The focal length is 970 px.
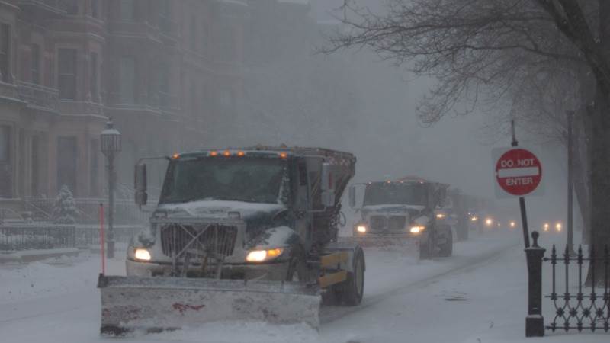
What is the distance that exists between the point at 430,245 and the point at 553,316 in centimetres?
1724

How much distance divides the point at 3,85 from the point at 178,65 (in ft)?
65.9

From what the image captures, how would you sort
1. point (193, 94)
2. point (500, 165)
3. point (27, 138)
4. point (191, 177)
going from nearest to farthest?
1. point (500, 165)
2. point (191, 177)
3. point (27, 138)
4. point (193, 94)

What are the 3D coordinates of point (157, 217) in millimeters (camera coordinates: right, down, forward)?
(-2023, 632, 13250)

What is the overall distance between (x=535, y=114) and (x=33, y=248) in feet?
66.4

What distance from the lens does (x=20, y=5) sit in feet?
133

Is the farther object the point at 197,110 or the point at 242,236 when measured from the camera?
the point at 197,110

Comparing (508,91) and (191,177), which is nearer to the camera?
(191,177)

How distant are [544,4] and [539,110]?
22.5 meters

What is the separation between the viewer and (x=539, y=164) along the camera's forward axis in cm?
1198

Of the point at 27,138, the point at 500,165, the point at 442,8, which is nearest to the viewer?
the point at 500,165

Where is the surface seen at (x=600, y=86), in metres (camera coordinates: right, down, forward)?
(4.71, -1.36, 15.41)

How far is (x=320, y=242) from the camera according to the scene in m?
16.4

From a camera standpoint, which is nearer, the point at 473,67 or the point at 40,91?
the point at 473,67

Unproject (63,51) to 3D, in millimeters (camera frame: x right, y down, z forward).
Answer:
(-11369, -5658, 45531)

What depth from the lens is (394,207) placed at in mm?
30781

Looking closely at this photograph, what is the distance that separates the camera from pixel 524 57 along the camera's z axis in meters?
20.4

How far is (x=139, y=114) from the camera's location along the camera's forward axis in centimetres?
5056

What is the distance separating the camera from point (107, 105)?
163ft

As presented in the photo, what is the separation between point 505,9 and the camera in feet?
56.0

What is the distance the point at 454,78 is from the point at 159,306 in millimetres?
9393

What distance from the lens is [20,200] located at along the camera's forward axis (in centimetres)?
3897

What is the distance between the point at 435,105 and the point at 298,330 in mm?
9217
